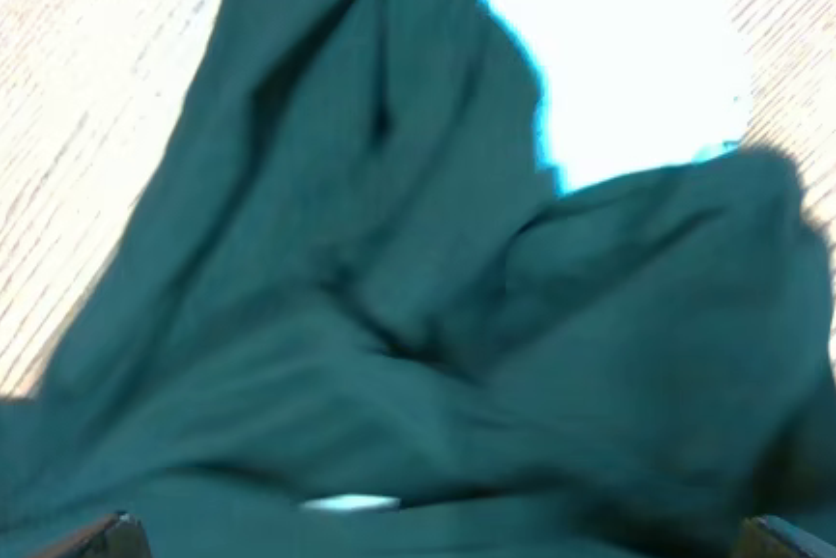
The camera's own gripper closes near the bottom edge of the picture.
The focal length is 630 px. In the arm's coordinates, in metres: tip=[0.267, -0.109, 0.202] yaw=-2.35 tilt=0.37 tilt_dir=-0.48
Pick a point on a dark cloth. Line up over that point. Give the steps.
Dark cloth: pixel (377, 323)
Going straight down, the gripper lands at: (491, 361)
Gap right in the picture ≈ -0.056 m
Gap up in the picture ≈ 0.017 m
Picture right, in the arm's axes = (cos(yaw), sin(yaw)) = (cos(-2.35), sin(-2.35)) = (-0.703, -0.711)
Picture up, in the arm's axes = (-sin(yaw), cos(yaw)) = (0.711, -0.703)
Move = gap right × picture right + gap up × picture up = -0.056 × (-0.703, -0.711) + 0.017 × (0.711, -0.703) = (0.051, 0.028) m
New position = tip + move = (0.267, -0.109) + (0.051, 0.028) = (0.318, -0.081) m
Length of the move = √(0.051² + 0.028²) = 0.058 m
Lined up before the move (within 0.02 m)? 0.058 ≥ 0.02, so no
